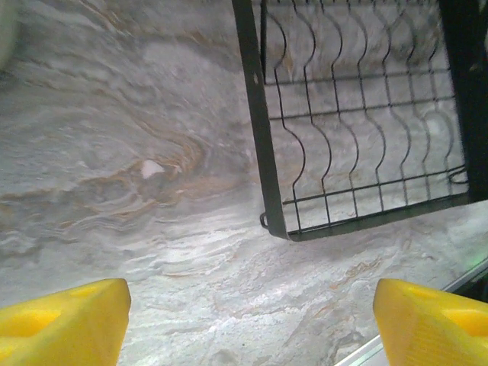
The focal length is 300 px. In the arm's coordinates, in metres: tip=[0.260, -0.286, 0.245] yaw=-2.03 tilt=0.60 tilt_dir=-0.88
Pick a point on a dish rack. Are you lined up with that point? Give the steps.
Dish rack: at (368, 89)
Spot straight below the gripper: (192, 238)
Offset right in the image ≈ 0.217 m
Offset up in the image ≈ 0.181 m
Image right, in the arm's axes = (cos(yaw), sin(yaw)) = (cos(-2.03), sin(-2.03)) = (-0.443, -0.896)
Image up, in the arm's axes = (-sin(yaw), cos(yaw)) = (0.896, -0.443)
Move = offset right × image right + offset up × image up = 0.217 × (-0.443, -0.896) + 0.181 × (0.896, -0.443) = (0.066, -0.275) m
New position = tip + move = (0.260, -0.286) + (0.066, -0.275) = (0.326, -0.561) m
Length of the move = √(0.066² + (-0.275)²) = 0.283 m
Lined up (within 0.02 m)? 0.283 ≥ 0.02, so no
